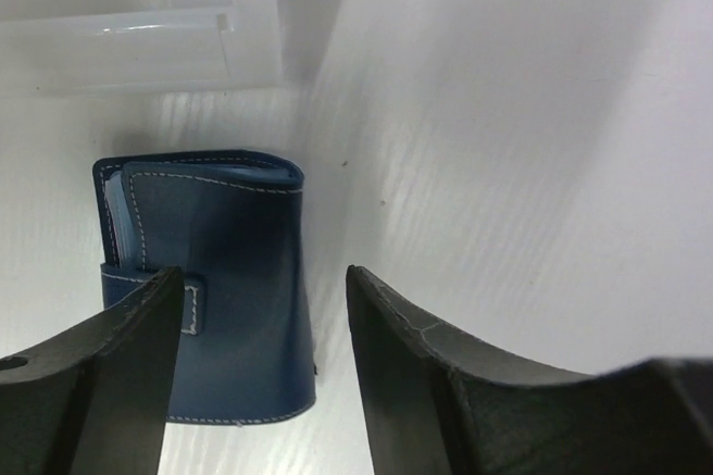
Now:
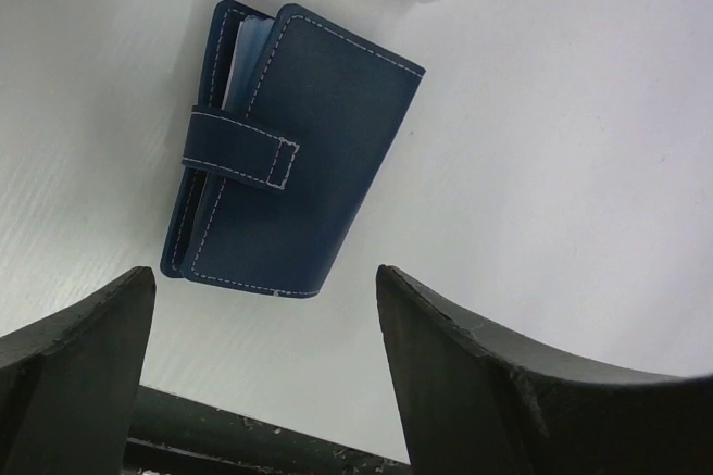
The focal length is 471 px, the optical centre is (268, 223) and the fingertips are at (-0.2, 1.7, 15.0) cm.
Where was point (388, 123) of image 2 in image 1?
[284, 238]
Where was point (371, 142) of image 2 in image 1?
[279, 262]
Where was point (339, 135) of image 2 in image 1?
[239, 264]
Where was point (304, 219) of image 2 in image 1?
[243, 346]
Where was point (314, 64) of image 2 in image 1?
[180, 207]
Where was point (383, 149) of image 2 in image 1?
[296, 261]
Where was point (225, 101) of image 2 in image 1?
[120, 258]
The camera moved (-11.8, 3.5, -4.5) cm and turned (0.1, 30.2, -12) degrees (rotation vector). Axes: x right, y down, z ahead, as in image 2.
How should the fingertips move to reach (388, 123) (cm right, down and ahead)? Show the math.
In image 1: (284, 238)
Lens distortion: small
Without the rotation = (284, 238) rotated by (-0.1, -30.2, 12) degrees = (13, 215)
Shift in x = 13 - 388 = -375 px
Pixels from centre = 13 - 268 = -255 px
Depth = (focal length × move right - pixels from centre × move ahead) / shift = (471 × (-11.8) - (-255) × (-4.5)) / (-375) = (-5557.8 - 1147.5) / (-375) = -6705.3 / (-375) = 17.9 cm
Right of the camera = (x - centre x) × depth / focal length = (388 - 268) × 17.9 / 471 = 4.6 cm
Down from the camera = (y - centre y) × depth / focal length = (123 - 223) × 17.9 / 471 = -3.8 cm
Offset = (right, down, depth) - fingertips = (4.6, -3.8, 17.9) - (-0.2, 1.7, 15.0) = (4.8, -5.5, 2.9) cm
If I closed now, would that point be between the fingertips? no
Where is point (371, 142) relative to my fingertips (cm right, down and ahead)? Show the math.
In image 1: (279, 262)
Lens distortion: small
Without the rotation = (279, 262) rotated by (-0.1, -30.2, 12) degrees = (0, 241)
Shift in x = 0 - 371 = -371 px
Pixels from centre = 0 - 268 = -268 px
Depth = (focal length × move right - pixels from centre × move ahead) / shift = (471 × (-11.8) - (-268) × (-4.5)) / (-371) = (-5557.8 - 1206) / (-371) = -6763.8 / (-371) = 18.2 cm
Right of the camera = (x - centre x) × depth / focal length = (371 - 268) × 18.2 / 471 = 4.0 cm
Down from the camera = (y - centre y) × depth / focal length = (142 - 223) × 18.2 / 471 = -3.1 cm
Offset = (right, down, depth) - fingertips = (4.0, -3.1, 18.2) - (-0.2, 1.7, 15.0) = (4.2, -4.8, 3.2) cm
If I closed now, would that point be between the fingertips? no
